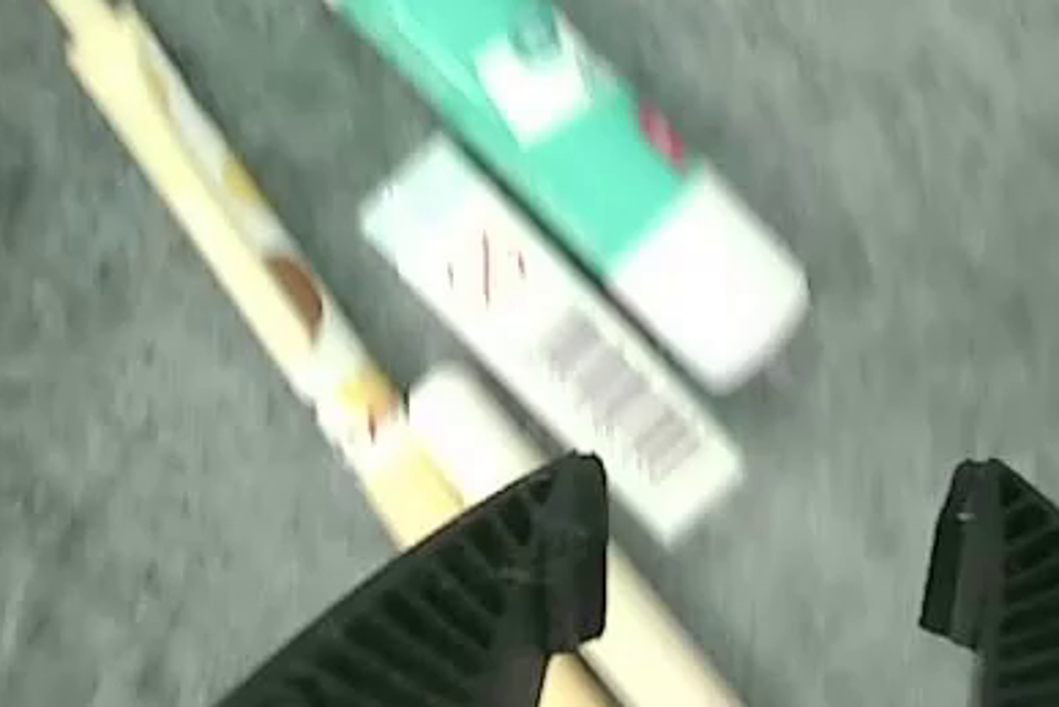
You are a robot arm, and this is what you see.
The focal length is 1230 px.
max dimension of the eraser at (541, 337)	7 cm
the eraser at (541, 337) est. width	2 cm
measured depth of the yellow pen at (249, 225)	17 cm
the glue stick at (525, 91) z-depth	16 cm
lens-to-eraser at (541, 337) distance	17 cm
